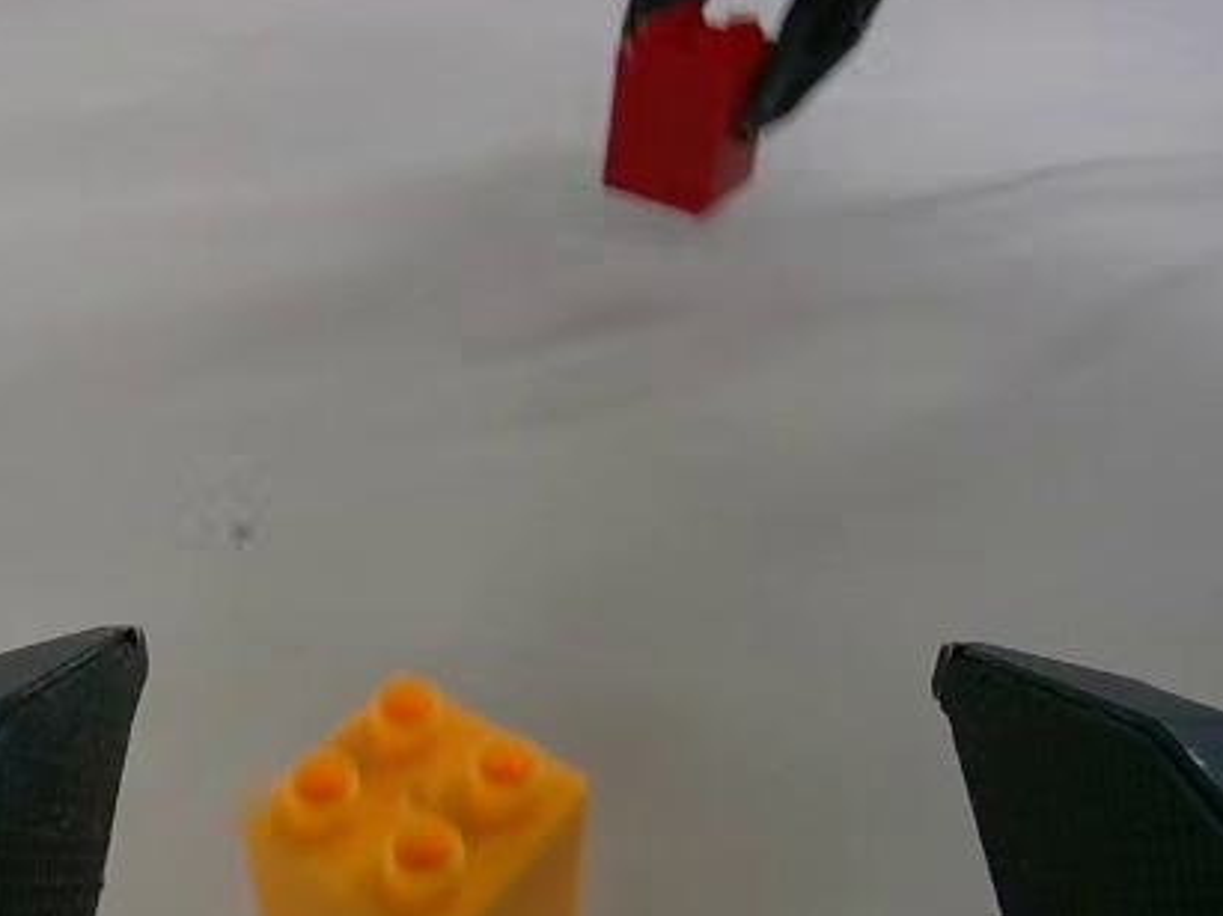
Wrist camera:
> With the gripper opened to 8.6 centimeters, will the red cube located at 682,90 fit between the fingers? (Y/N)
Y
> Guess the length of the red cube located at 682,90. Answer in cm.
5.5 centimeters
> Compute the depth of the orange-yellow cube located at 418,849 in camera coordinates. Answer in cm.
14.2 centimeters
